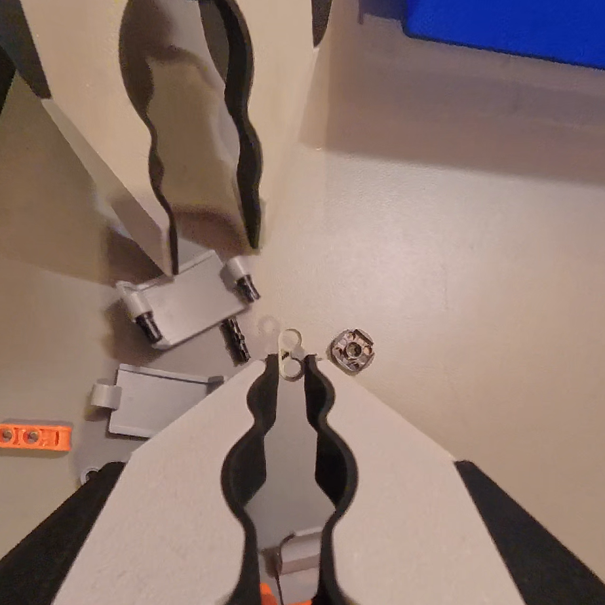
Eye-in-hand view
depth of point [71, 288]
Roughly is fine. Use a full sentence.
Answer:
From the look of it, point [71, 288] is 19 cm from the camera.
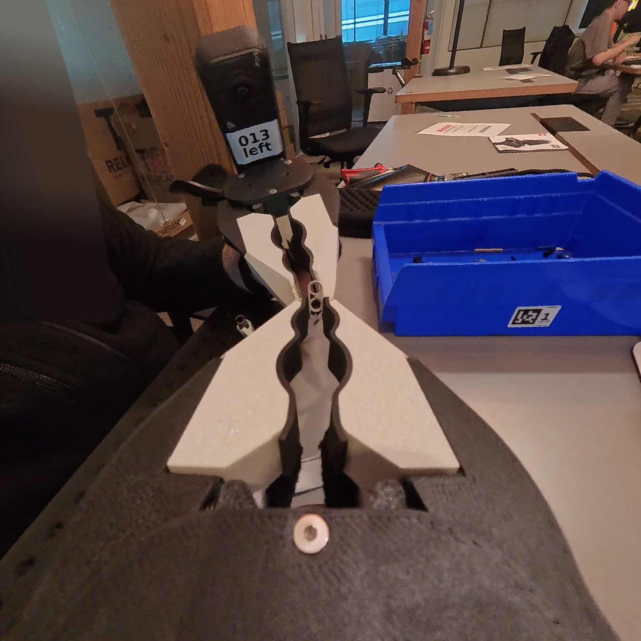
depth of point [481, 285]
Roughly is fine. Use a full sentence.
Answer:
From the look of it, point [481, 285] is 28 cm from the camera.
